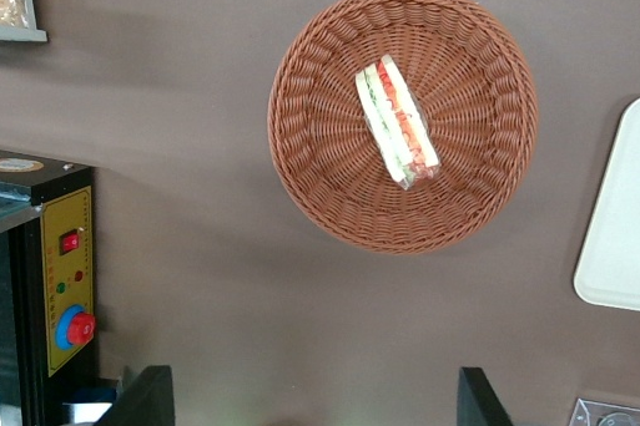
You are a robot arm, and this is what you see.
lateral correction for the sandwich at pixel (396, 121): Right
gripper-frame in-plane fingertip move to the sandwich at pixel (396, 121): 5.5 cm to the right, 9.6 cm up
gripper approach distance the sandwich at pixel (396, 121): 34.3 cm
